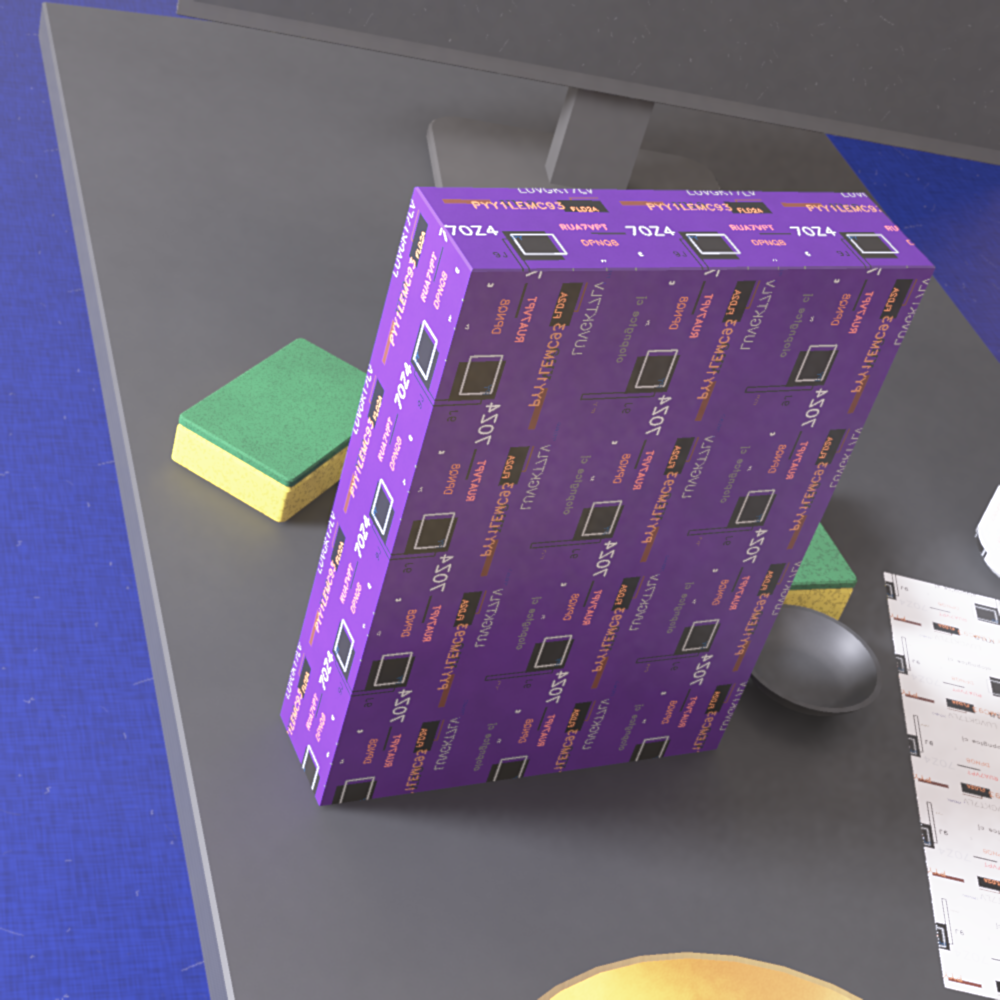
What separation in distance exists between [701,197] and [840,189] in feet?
2.435

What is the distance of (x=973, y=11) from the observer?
4.213ft

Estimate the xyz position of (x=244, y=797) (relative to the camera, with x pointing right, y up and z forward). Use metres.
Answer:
(-0.112, -0.131, 0.839)

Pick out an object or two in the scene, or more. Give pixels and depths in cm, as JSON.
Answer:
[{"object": "box", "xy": [585, 475], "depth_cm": 77.2}, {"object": "bowl", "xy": [816, 664], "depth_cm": 100.6}]

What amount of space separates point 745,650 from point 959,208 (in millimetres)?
2223

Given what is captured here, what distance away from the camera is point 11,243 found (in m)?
2.234

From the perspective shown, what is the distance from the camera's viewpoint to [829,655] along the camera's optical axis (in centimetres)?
101.0

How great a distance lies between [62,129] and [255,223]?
0.527 feet

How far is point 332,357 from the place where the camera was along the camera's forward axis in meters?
1.069

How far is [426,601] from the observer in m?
0.784

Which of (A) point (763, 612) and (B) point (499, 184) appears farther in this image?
(B) point (499, 184)

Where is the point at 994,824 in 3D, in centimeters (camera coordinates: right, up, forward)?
(24.6, -16.1, 94.8)

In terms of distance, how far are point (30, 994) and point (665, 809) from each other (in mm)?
736

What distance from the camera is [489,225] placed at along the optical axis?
70.6cm

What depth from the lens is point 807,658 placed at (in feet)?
3.307

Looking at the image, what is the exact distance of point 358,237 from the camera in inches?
48.75

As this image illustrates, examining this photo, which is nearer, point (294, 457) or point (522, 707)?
point (522, 707)

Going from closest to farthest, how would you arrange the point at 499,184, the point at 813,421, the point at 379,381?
the point at 379,381 → the point at 813,421 → the point at 499,184
